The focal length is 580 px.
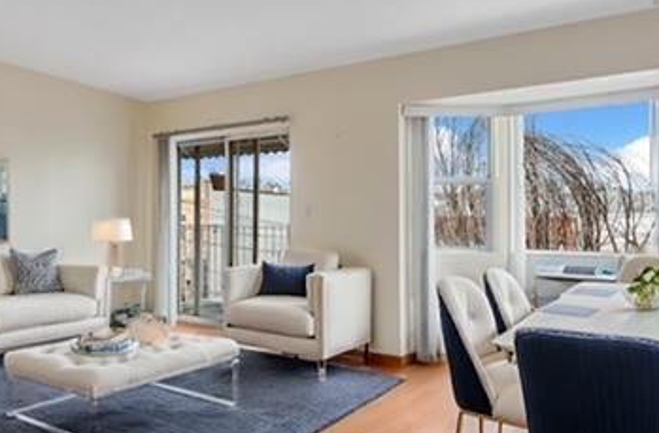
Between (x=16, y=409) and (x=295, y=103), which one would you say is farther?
(x=295, y=103)

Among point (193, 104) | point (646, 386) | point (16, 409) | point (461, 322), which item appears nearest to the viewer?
point (646, 386)

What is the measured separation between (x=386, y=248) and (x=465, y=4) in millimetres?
1992

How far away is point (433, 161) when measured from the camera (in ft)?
16.1

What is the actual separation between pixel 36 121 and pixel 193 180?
5.71 ft

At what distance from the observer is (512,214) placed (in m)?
4.97

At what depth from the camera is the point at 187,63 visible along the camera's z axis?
17.0ft

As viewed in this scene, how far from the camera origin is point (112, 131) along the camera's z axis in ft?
20.3

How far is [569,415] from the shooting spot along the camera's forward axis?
1.65m

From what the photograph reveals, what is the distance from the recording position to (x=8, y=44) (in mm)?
4701

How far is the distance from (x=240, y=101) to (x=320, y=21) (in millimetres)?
1827

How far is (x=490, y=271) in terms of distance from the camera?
337 cm

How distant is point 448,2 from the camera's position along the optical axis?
379cm

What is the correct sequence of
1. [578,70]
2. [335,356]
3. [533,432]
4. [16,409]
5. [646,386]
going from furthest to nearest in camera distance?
1. [335,356]
2. [578,70]
3. [16,409]
4. [533,432]
5. [646,386]

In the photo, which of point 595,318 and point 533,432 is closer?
point 533,432

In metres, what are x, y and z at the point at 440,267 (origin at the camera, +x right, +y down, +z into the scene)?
(0.95, 0.44, 5.11)

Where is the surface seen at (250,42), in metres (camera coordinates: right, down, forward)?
(-0.64, -1.40, 4.61)

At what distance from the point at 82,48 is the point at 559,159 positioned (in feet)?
13.5

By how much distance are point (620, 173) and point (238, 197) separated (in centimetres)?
354

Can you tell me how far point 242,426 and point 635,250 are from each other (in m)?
3.26

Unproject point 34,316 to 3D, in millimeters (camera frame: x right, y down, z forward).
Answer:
(-2403, 813, 4588)

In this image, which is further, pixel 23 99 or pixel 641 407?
pixel 23 99

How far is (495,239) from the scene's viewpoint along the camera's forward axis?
5.01 metres
